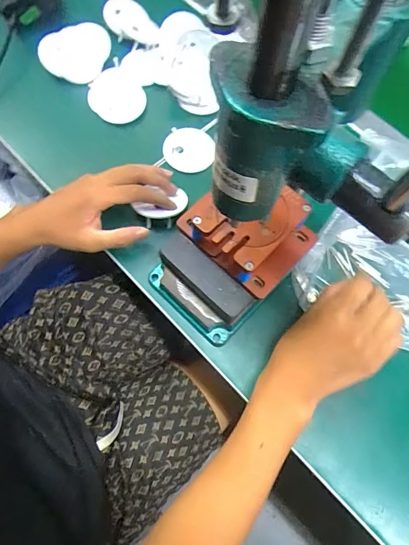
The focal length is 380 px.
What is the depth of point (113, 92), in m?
0.48
